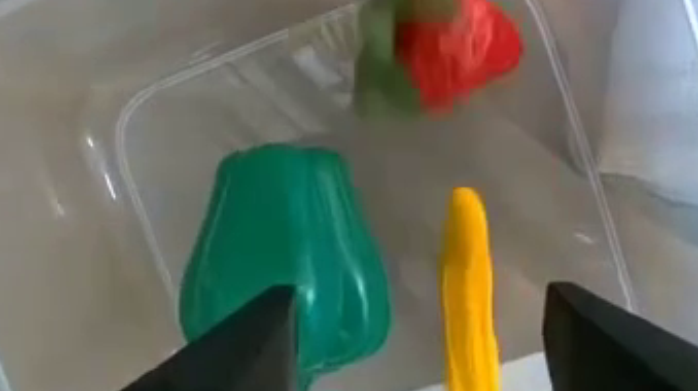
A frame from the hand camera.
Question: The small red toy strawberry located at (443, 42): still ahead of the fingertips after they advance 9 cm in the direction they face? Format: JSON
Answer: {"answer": false}

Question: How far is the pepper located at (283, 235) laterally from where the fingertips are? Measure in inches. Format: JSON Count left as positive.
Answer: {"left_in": 1.1}

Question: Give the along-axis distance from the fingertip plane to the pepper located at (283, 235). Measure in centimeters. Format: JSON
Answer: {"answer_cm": 2.9}

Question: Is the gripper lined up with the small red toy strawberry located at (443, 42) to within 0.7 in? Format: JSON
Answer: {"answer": false}

